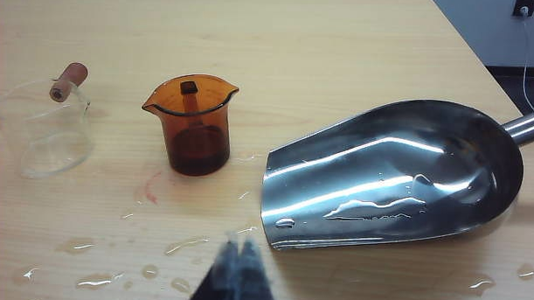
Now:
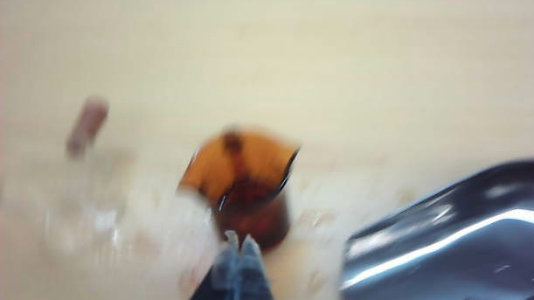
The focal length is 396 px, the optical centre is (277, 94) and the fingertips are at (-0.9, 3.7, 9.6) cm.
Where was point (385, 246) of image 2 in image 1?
[297, 157]
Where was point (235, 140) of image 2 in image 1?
[192, 85]
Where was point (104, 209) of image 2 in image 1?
[79, 144]
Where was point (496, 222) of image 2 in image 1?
[379, 143]
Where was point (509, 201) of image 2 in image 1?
[389, 130]
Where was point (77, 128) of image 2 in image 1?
[62, 75]
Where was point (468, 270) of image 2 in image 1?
[354, 173]
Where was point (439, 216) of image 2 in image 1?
[337, 138]
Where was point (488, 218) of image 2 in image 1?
[373, 141]
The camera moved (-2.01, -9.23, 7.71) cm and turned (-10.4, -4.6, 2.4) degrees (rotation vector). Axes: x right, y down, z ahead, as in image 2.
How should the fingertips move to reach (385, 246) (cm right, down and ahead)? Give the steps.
Same point in image 1: (297, 157)
Lens distortion: small
Corrected for the turn = (297, 157) rotated by (10.4, 4.6, -2.4) degrees = (330, 83)
Parallax in y = 83 − 246 = -163 px
Pixels from centre = 83 − 94 = -11 px
Depth = (focal length × move down − pixels from centre × move ahead) / parallax = (396 × (-9.23) − (-11) × 7.71) / (-163) = (-3655.08 − (-84.81)) / (-163) = -3570.27 / (-163) = 21.9 cm
Right of the camera = (x − centre x) × depth / focal length = (385 − 277) × 21.9 / 396 = 6.0 cm
Down from the camera = (y − centre y) × depth / focal length = (246 − 94) × 21.9 / 396 = 8.4 cm
Offset = (right, down, depth) − fingertips = (6.0, 8.4, 21.9) − (-0.9, 3.7, 9.6) = (6.9, 4.7, 12.3) cm
Is that point where the fingertips would close? no
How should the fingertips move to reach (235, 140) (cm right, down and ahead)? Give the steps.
Same point in image 1: (192, 85)
Lens distortion: small
Corrected for the turn = (192, 85) rotated by (10.4, 4.6, -2.4) degrees = (222, 16)
Parallax in y = 16 − 140 = -124 px
Pixels from centre = 16 − 94 = -78 px
Depth = (focal length × move down − pixels from centre × move ahead) / parallax = (396 × (-9.23) − (-78) × 7.71) / (-124) = (-3655.08 − (-601.38)) / (-124) = -3053.7 / (-124) = 24.6 cm
Right of the camera = (x − centre x) × depth / focal length = (235 − 277) × 24.6 / 396 = -2.6 cm
Down from the camera = (y − centre y) × depth / focal length = (140 − 94) × 24.6 / 396 = 2.9 cm
Offset = (right, down, depth) − fingertips = (-2.6, 2.9, 24.6) − (-0.9, 3.7, 9.6) = (-1.7, -0.8, 15.0) cm
Is that point where the fingertips would close? no
